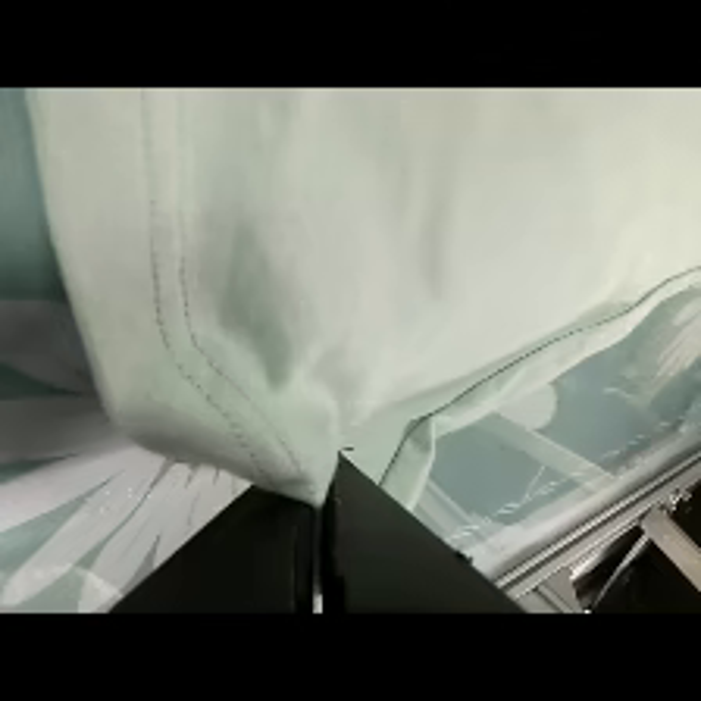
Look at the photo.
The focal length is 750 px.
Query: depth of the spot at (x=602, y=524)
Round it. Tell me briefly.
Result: Its depth is about 20 inches.
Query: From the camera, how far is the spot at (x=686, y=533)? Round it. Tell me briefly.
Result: Somewhere near 22 inches.
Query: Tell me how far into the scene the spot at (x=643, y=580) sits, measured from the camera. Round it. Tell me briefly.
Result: It's roughly 23 inches from the lens.
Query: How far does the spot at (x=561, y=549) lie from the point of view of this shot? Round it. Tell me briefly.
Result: The camera is 18 inches from the spot at (x=561, y=549).
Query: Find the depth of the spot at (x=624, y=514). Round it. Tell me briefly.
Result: Close to 20 inches.
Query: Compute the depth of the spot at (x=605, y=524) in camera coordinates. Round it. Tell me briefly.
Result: I'd say 20 inches.
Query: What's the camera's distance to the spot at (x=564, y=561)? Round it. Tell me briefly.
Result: It's 18 inches away.
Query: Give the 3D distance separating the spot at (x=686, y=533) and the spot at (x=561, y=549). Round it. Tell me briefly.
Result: About 6 inches.
